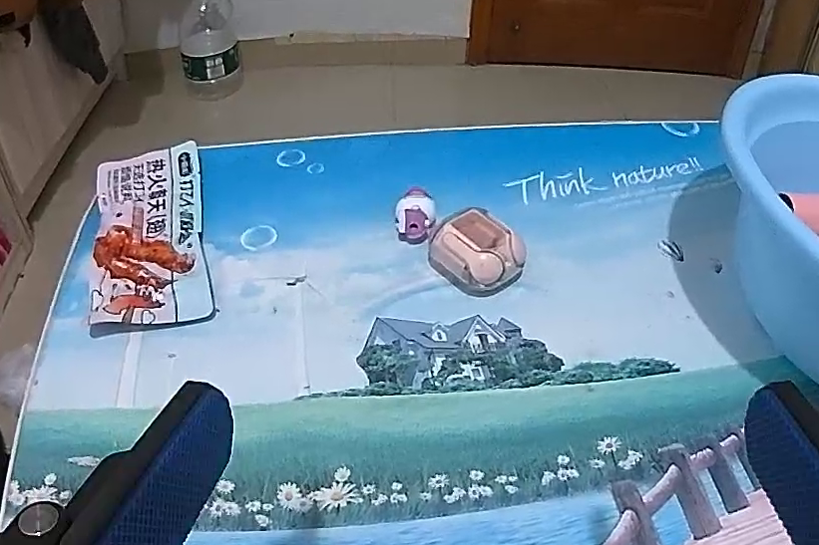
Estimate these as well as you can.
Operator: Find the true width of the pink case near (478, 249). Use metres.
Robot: 0.049
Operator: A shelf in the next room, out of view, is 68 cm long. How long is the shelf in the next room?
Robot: 68 cm
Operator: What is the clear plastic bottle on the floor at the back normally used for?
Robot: It is normally used for holding water or another drink.
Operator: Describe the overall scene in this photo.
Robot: A table with a printed picture of a blue sky, a house and a green meadow holds a few small items, including a food packet and a pink earbud-style case. A light blue basin is at the right, and the dark jaws of a gripper reach in from the bottom corners. Behind the table are a tiled floor, a plastic bottle and the lower part of a brown wooden door.
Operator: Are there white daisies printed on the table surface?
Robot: Yes, along the lower part.
